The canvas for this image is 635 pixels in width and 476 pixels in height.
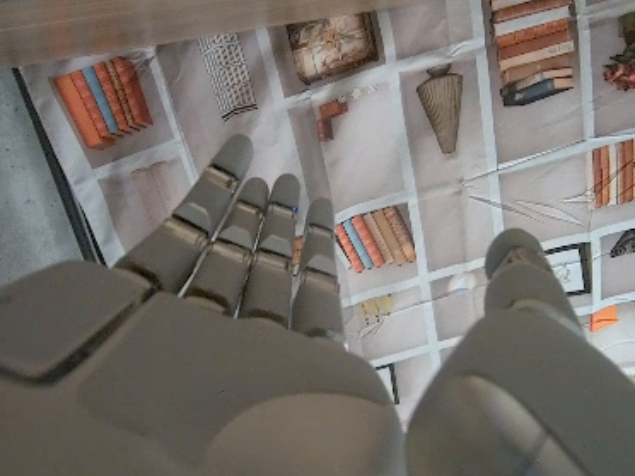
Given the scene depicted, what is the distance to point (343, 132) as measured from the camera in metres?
0.631

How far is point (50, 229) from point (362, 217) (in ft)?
1.777

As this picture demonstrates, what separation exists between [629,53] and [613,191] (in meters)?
0.213

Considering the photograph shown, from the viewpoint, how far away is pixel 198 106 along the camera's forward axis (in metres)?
0.609

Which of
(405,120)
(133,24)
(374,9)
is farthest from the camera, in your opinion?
(405,120)

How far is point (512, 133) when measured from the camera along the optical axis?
2.125ft

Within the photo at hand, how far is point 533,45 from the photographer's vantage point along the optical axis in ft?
2.004

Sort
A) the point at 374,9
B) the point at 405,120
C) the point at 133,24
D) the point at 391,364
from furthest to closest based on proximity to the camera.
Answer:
the point at 391,364 > the point at 405,120 > the point at 374,9 > the point at 133,24

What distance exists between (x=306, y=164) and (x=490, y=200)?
334 millimetres

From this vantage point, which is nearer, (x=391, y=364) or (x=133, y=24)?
(x=133, y=24)

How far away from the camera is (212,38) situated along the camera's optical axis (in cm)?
57.9

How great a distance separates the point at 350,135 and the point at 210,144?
0.234 m

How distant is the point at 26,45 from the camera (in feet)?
1.470

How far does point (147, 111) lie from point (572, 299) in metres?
0.829

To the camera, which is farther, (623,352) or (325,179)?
(623,352)

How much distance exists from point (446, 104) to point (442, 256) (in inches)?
9.82

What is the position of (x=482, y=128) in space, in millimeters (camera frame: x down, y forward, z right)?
(-172, 643, 279)

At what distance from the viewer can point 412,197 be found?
672 mm

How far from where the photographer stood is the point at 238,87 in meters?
0.604

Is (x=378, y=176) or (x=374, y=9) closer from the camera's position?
(x=374, y=9)

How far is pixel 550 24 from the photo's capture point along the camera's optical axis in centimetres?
60.3

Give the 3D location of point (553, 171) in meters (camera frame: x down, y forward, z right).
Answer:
(-0.109, 0.668, 0.414)

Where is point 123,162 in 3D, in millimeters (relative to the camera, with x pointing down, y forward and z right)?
(-117, 628, -325)
